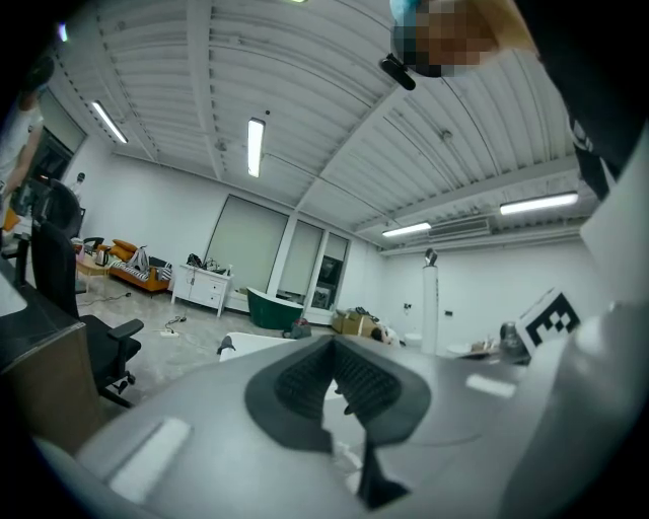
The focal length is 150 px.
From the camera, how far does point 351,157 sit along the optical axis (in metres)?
1.851

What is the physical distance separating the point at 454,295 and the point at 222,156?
5.320 metres

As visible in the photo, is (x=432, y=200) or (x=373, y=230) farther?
(x=373, y=230)

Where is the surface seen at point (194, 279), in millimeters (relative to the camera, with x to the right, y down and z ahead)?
(-2342, 339, 2159)

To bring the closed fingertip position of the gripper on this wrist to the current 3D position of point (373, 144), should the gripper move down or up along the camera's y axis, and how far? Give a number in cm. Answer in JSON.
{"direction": "up", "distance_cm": 145.9}

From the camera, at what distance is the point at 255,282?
3192mm

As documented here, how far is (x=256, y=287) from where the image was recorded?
10.474ft

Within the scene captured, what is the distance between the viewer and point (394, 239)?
4.048 metres

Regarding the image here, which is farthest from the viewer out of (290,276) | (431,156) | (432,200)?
(290,276)

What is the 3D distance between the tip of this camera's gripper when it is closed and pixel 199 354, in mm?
1965

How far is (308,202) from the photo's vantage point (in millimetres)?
3327

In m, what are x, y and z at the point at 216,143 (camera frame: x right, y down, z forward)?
(-1.487, -1.559, 1.466)

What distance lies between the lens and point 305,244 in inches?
148.11

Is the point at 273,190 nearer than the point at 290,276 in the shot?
Yes

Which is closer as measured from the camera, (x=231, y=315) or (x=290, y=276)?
(x=231, y=315)

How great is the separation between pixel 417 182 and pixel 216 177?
378.3cm

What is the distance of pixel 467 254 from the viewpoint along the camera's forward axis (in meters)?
2.583

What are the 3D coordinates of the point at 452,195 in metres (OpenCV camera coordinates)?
(1.833, -0.956, 1.775)

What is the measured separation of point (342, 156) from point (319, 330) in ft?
10.897

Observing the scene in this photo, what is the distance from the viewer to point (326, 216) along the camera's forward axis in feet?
12.060

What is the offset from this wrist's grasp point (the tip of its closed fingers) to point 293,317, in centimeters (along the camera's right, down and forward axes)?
(-67.9, 107.8, 271.9)

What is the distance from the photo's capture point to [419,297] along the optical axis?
337.2 cm

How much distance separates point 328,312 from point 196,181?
14.714 ft

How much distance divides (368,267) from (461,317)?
106.19 inches

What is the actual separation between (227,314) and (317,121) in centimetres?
349.1

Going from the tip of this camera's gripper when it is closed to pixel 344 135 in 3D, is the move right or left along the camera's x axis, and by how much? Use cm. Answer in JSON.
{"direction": "right", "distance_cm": 18.6}

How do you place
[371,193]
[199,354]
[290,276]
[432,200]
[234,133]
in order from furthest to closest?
1. [290,276]
2. [371,193]
3. [432,200]
4. [234,133]
5. [199,354]
